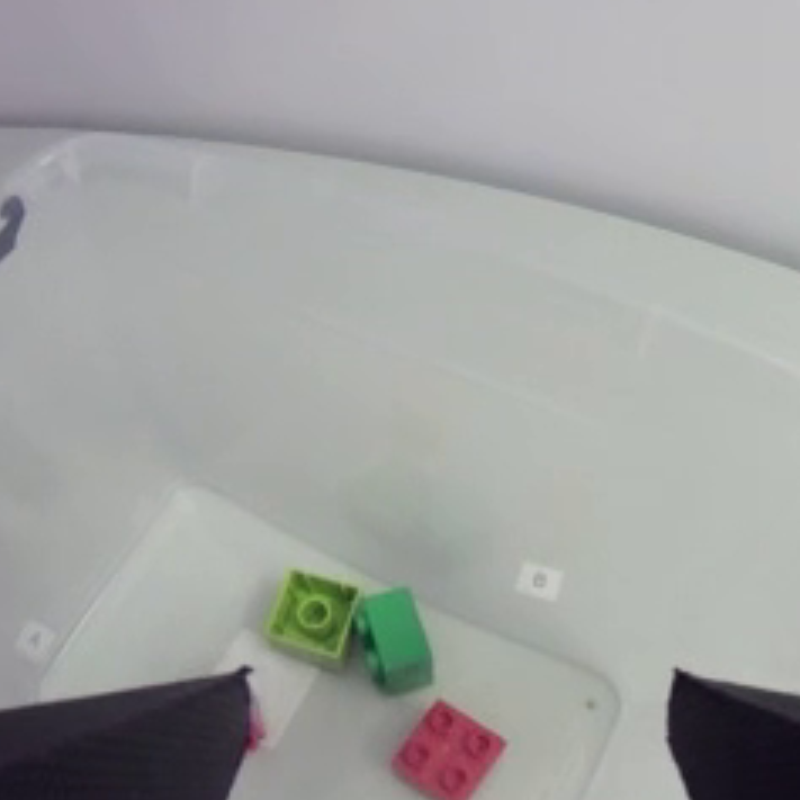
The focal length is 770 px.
Would the square red brick at (450, 751) have a bigger row number than the green brick at (315, 602) in an image array where row 0 is the top?
a) no
b) yes
b) yes
To tow the square red brick at (450, 751) farther from the green brick at (315, 602), which way should the robot drag it, right or left?
a) right
b) left
a) right
If a finger tracing straight across the picture must touch the square red brick at (450, 751) before the green brick at (315, 602), does it start from the left or right?
a) right
b) left
a) right
